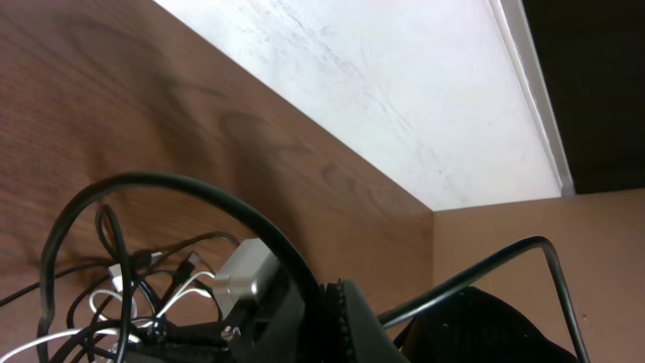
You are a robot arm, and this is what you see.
Input: Is it the spot at pixel (226, 280) or the spot at pixel (181, 17) that's closer to the camera?
Output: the spot at pixel (226, 280)
Input: Is the spot at pixel (131, 129) in excess of 0.22 metres from the lens? Yes or no?
Output: yes
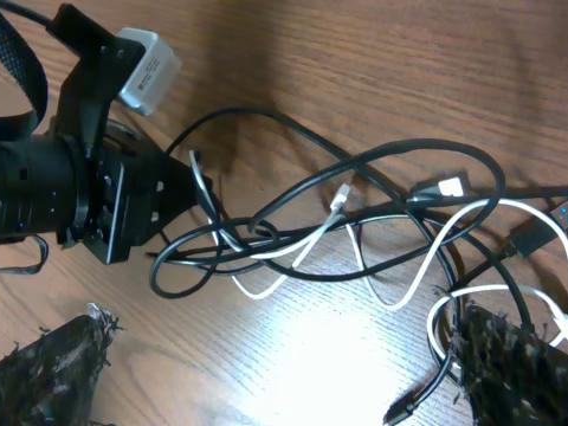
Input: Is it the spot at pixel (412, 86) or the spot at pixel (51, 309) that's closer to the camera?
Output: the spot at pixel (412, 86)
Input: Is the spot at pixel (26, 194) in excess of 0.4 metres from the lens? Yes or no?
Output: no
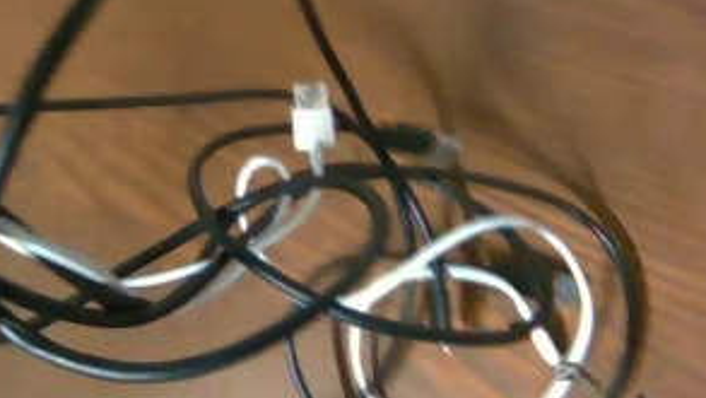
Input: Is it the spot at pixel (51, 389) or the spot at pixel (642, 391) that's closer to the camera?
Output: the spot at pixel (642, 391)
Input: Is the spot at pixel (403, 242) in excess of 0.9 metres from the lens? Yes or no?
Output: no
